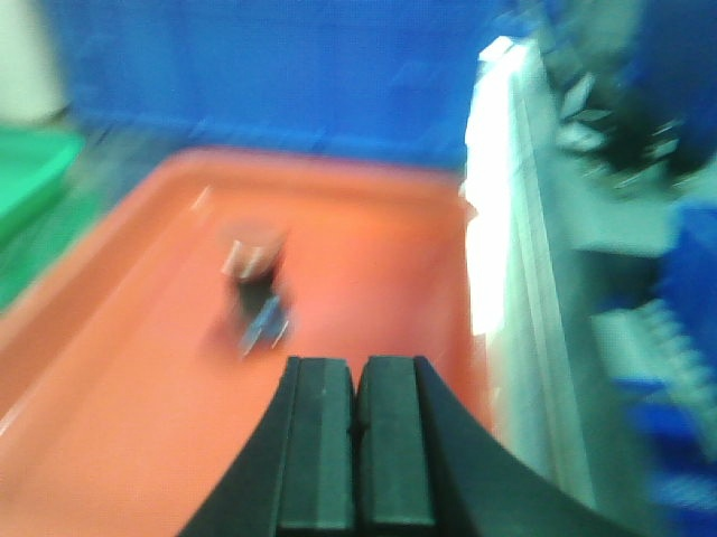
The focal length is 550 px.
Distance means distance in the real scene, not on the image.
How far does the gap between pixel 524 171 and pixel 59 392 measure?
381 millimetres

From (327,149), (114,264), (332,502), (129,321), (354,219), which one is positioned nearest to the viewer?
(332,502)

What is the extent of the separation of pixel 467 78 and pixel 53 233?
35.5cm

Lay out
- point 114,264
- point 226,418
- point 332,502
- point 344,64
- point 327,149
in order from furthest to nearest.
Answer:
1. point 327,149
2. point 344,64
3. point 114,264
4. point 226,418
5. point 332,502

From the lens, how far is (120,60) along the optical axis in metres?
0.53

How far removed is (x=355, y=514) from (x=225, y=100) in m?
0.51

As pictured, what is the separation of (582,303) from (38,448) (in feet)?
1.00

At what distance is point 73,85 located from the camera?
554 millimetres

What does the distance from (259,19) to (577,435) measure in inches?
15.99

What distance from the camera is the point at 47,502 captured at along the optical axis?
0.817 ft

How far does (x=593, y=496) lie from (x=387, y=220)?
24.3 cm

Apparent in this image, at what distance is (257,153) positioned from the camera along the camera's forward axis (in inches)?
21.16

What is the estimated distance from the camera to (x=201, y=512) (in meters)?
0.07

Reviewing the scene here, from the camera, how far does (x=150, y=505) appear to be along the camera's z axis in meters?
0.25

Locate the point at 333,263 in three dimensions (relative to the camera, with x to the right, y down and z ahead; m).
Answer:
(-0.017, 0.009, 0.392)

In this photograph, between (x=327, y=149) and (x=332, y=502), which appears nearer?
(x=332, y=502)

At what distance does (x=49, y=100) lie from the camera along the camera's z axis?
0.57 metres

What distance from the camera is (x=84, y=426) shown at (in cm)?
28.1

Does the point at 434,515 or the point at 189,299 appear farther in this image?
the point at 189,299

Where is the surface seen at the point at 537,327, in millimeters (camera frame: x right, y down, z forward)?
(105, 45, 325)

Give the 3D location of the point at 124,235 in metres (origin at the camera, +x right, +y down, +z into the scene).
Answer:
(-0.160, -0.011, 0.382)

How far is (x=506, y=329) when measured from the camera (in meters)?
0.34

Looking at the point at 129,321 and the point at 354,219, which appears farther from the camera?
the point at 354,219
